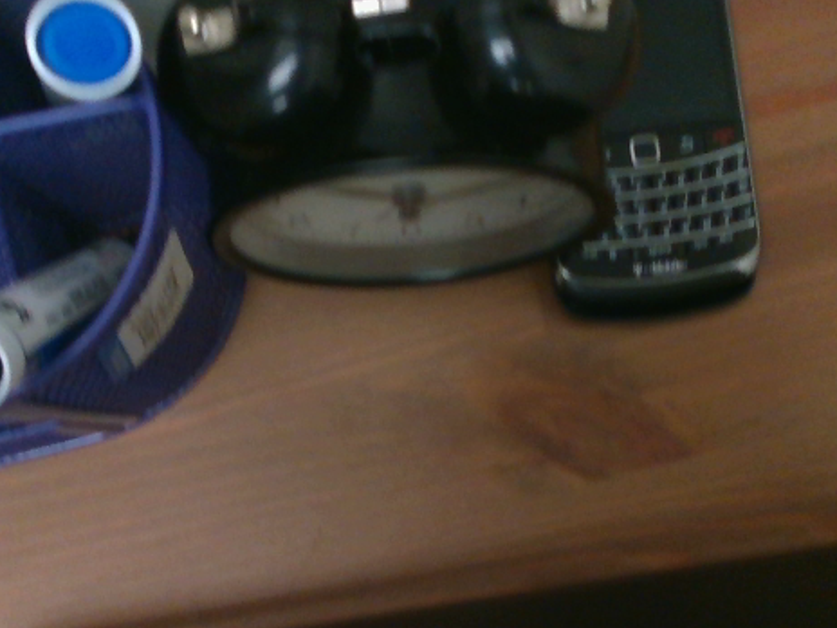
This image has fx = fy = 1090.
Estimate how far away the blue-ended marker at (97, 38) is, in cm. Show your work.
Actual size: about 1.7 cm
Endpoints: (30, 55), (137, 29)
Size in the image = sqrt((137 - 30)^2 + (55 - 29)^2) = 110 px
Depth = focal length * actual size / size in the image = 1090 * 1.7 / 110 = 16.8 cm
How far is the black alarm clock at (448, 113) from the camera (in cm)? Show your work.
Actual size: about 8.1 cm
Endpoints: (181, 117), (602, 111)
Size in the image = sqrt((602 - 181)^2 + (117 - 111)^2) = 421 px
Depth = focal length * actual size / size in the image = 1090 * 8.1 / 421 = 21.0 cm
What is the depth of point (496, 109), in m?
0.21
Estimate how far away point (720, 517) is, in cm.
30.4
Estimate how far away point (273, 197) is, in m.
0.22
